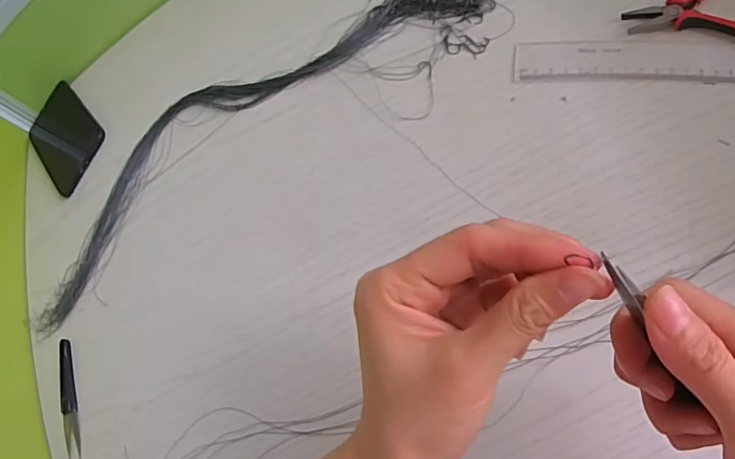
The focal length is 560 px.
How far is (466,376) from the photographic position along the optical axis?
18.4cm

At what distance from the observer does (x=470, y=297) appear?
22.2cm

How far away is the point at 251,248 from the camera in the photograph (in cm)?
39.9

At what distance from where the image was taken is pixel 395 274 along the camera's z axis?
7.78 inches

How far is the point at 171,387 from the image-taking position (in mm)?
398

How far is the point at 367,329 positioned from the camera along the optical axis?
203mm

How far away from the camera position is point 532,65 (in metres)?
0.356

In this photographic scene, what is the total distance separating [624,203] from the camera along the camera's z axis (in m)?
0.304

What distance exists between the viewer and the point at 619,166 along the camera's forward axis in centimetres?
31.2
